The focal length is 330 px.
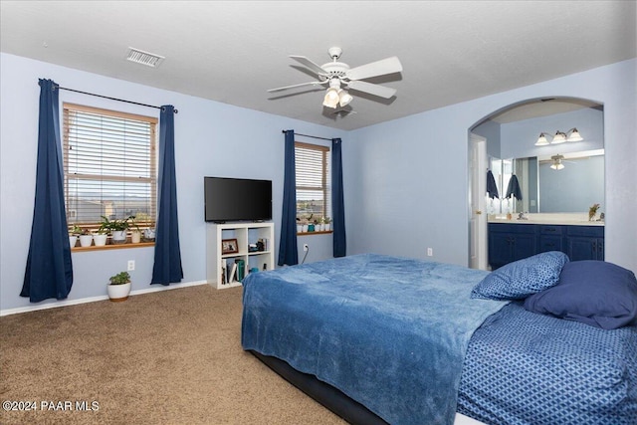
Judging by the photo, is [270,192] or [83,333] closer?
[83,333]

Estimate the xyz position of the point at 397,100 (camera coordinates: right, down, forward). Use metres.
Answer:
(1.07, -1.53, 4.53)

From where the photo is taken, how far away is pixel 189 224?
174 inches

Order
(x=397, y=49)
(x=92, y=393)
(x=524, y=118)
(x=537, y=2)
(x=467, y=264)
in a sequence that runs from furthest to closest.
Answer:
1. (x=524, y=118)
2. (x=467, y=264)
3. (x=397, y=49)
4. (x=537, y=2)
5. (x=92, y=393)

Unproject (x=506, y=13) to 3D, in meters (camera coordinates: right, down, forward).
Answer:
(1.43, -1.52, 2.55)

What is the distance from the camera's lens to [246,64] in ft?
11.2

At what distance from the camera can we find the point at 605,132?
3.45 metres

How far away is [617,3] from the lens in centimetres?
243

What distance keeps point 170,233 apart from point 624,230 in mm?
4930

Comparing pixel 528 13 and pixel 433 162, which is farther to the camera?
pixel 433 162

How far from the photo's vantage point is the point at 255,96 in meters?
4.39

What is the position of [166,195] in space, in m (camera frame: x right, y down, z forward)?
(-1.83, -0.20, 4.04)

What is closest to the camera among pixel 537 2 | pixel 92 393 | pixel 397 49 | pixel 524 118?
pixel 92 393

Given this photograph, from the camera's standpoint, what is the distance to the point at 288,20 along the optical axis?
264 centimetres

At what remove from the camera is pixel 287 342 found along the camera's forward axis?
76.1 inches

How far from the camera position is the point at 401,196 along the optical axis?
543 cm

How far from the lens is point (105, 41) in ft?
9.77

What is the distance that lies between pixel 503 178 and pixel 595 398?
5.48 m

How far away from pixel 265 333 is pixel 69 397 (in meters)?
1.11

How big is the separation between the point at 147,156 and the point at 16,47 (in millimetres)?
1519

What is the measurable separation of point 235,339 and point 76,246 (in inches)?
89.9

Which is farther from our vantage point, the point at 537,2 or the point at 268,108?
the point at 268,108

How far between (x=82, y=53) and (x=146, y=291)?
2.64 m
